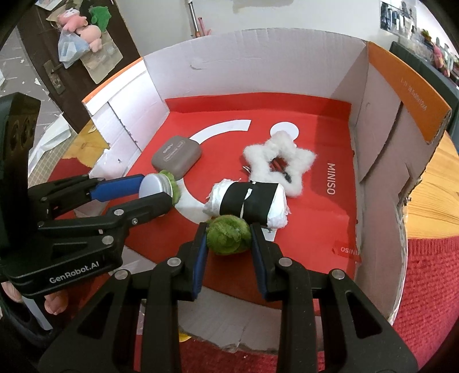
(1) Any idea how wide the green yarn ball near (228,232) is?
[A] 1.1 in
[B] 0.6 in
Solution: [A]
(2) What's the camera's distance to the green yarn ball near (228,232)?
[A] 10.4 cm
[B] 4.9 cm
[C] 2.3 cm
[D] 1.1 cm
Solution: [A]
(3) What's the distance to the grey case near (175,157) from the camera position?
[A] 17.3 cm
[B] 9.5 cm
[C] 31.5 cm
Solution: [A]
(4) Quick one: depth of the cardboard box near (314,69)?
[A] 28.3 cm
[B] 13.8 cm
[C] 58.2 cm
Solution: [B]
